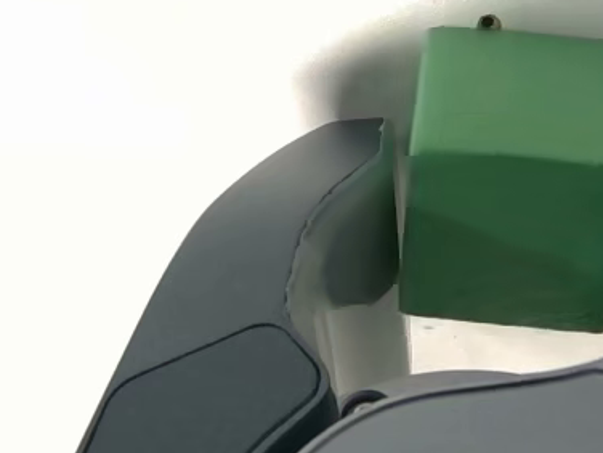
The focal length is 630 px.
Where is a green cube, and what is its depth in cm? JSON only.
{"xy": [541, 172], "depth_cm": 9.3}
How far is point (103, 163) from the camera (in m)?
0.154
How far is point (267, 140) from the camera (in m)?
0.144
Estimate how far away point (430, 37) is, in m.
0.118
